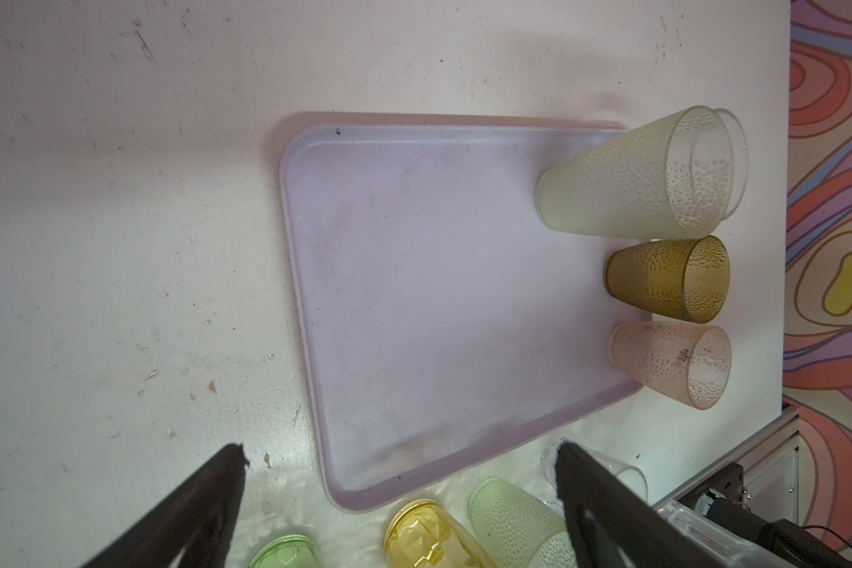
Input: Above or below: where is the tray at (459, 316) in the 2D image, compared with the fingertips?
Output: Above
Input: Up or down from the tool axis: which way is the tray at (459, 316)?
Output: Down
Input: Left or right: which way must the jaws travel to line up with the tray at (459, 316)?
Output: Right
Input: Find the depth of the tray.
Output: 28.0 centimeters
